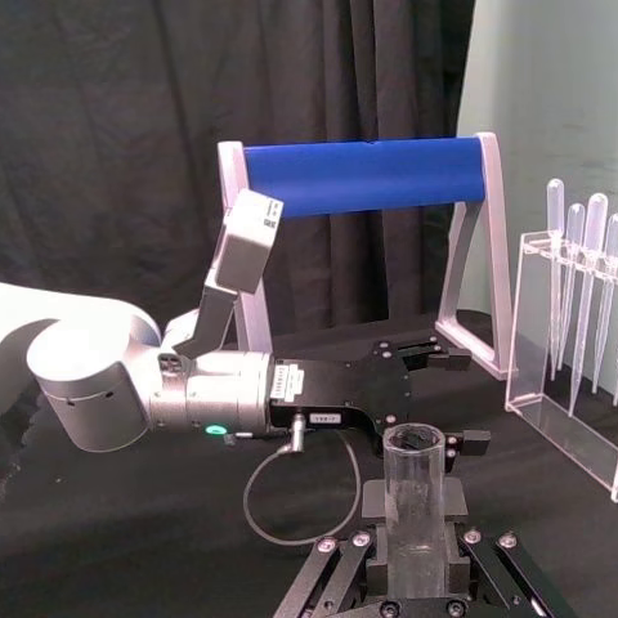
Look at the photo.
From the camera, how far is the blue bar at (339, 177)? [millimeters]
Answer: Approximately 520 mm
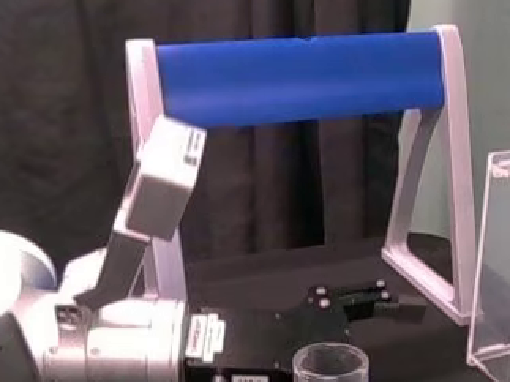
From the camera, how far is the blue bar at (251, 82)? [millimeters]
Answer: Approximately 527 mm
